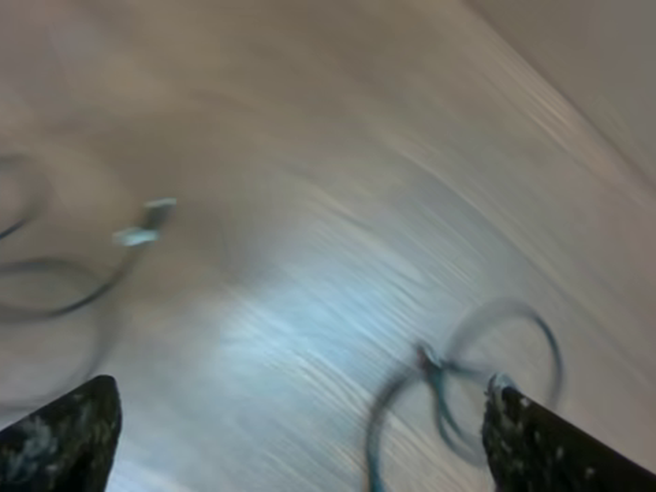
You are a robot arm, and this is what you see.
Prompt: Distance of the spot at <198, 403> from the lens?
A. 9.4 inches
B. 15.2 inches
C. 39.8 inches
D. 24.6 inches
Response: B. 15.2 inches

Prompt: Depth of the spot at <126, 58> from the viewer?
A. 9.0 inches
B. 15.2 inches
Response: B. 15.2 inches

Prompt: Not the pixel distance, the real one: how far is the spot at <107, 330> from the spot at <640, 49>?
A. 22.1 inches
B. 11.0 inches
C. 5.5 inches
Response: A. 22.1 inches

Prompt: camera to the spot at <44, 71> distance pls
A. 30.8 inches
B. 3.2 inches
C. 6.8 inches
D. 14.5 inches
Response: D. 14.5 inches

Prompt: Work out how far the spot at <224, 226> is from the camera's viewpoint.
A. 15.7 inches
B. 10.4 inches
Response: A. 15.7 inches

